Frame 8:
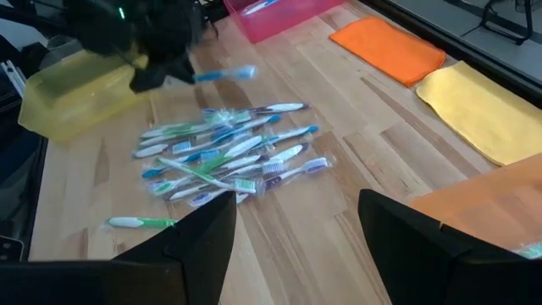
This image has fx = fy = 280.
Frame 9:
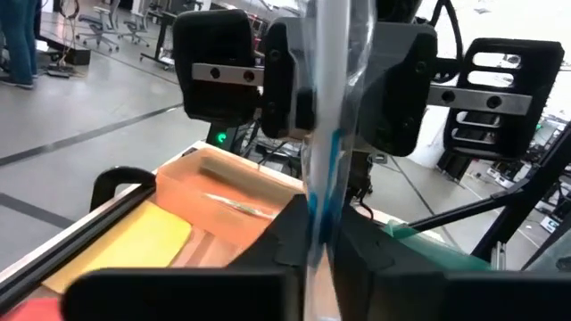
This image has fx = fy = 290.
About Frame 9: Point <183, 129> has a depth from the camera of 317.6 cm.
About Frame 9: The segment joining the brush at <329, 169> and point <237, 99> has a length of 9.7 cm.
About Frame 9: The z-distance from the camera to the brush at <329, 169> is 9.2 cm.
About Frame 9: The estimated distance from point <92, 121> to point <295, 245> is 303.5 cm.
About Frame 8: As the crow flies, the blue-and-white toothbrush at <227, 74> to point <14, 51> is 46.7 cm.
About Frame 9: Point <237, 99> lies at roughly 17.0 cm from the camera.
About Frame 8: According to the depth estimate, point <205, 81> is 55.0 cm from the camera.
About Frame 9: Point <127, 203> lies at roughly 47.4 cm from the camera.
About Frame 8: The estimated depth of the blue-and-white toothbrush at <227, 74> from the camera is 54.6 cm.
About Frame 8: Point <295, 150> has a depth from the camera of 39.7 cm.
